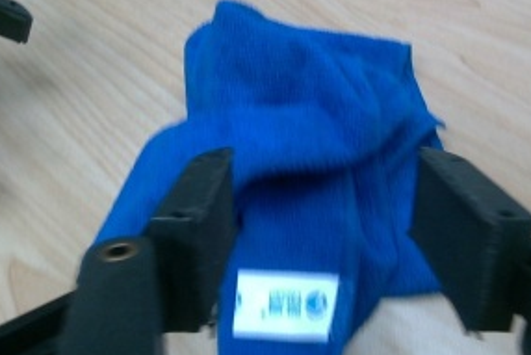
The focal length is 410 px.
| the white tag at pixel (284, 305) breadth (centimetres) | 2 |
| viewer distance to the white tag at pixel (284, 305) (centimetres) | 13 |
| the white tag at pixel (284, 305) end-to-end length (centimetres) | 3 |
